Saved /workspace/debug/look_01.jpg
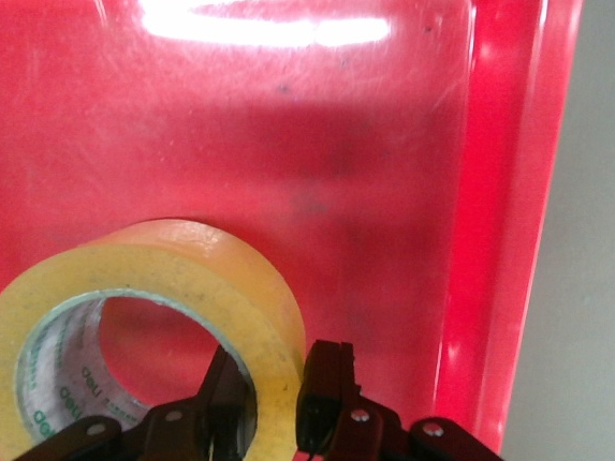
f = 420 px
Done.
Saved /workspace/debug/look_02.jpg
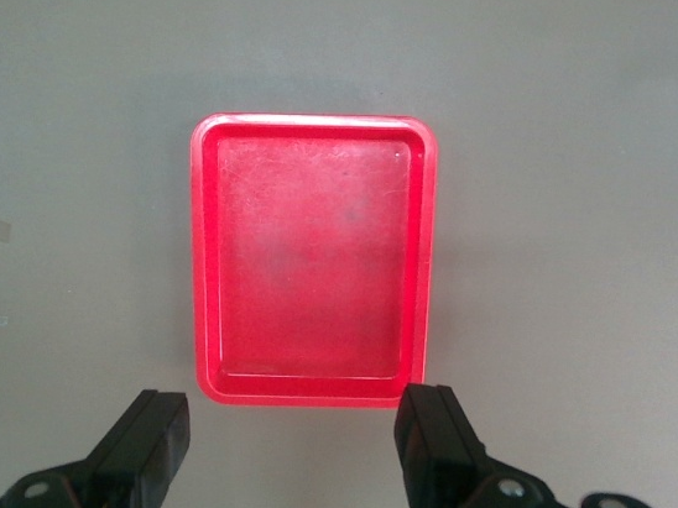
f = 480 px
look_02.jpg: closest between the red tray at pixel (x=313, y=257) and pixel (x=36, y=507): pixel (x=36, y=507)
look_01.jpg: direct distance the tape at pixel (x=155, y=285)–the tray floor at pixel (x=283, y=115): 0.08 m
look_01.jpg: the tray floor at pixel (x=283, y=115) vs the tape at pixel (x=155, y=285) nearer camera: the tape
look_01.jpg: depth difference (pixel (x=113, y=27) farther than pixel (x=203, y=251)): 0.02 m
